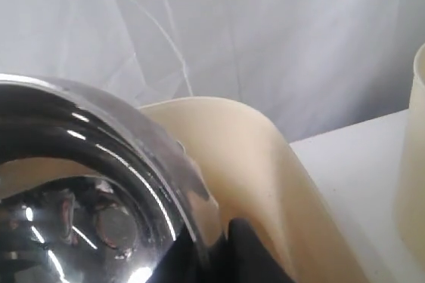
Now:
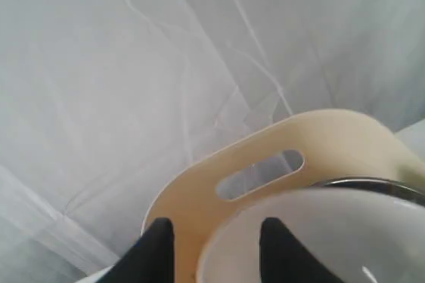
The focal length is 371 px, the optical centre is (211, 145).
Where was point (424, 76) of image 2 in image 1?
[332, 91]
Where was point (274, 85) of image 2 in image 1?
[179, 63]
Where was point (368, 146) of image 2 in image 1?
[259, 151]
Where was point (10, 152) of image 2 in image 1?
out of view
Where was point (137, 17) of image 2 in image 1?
out of view
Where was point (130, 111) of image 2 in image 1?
out of view
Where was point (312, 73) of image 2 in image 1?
[223, 60]
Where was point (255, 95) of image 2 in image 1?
[156, 69]
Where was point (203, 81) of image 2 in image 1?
[92, 36]
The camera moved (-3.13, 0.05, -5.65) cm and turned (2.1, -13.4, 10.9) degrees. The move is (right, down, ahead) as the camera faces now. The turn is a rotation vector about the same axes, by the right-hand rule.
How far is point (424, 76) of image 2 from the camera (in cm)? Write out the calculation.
Match in image 1: (332, 91)
Lens distortion: small
Corrected for the turn = (332, 91) rotated by (-2.1, 13.4, -10.9) degrees = (423, 67)
Disparity in y = 67 - 76 = -9 px, too small to triangulate
Depth: about 45.2 cm
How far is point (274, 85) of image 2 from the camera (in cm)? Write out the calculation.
Match in image 1: (179, 63)
Lens distortion: small
Corrected for the turn = (179, 63) rotated by (-2.1, 13.4, -10.9) degrees = (252, 76)
Disparity in x = 252 - 274 = -22 px
Pixels from centre = 252 - 211 = 41 px
Depth = (focal length * move right - pixels from centre * move ahead) / disparity = (371 * (-3.13) - 41 * (-5.65)) / (-22) = (-1161.23 - (-231.65)) / (-22) = -929.58 / (-22) = 42.3 cm
